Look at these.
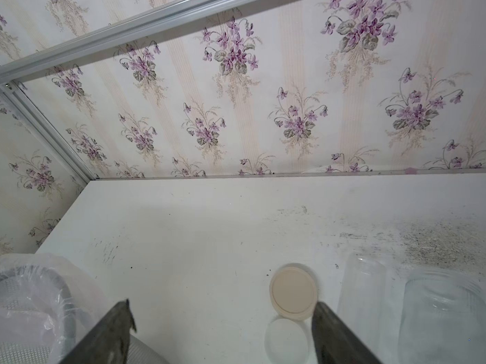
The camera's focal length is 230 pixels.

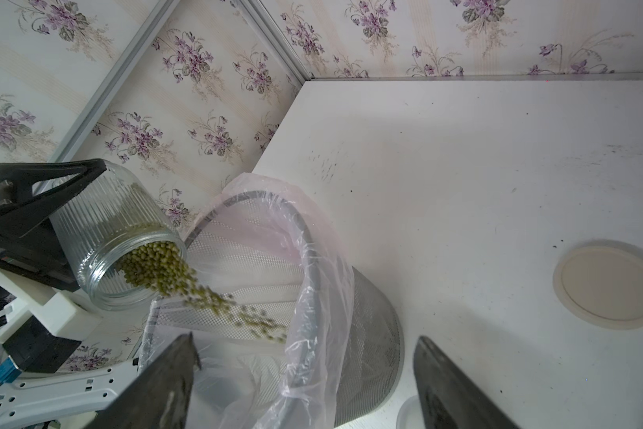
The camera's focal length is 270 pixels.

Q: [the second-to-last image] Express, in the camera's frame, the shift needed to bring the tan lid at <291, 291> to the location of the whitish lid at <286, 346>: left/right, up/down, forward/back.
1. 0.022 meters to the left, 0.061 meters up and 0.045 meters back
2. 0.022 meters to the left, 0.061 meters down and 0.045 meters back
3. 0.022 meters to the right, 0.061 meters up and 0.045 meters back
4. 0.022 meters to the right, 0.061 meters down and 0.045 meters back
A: 2.
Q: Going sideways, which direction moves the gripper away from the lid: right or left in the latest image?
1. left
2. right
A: 1.
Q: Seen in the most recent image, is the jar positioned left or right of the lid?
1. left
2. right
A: 1.
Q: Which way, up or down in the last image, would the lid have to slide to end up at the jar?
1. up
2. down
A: 1.
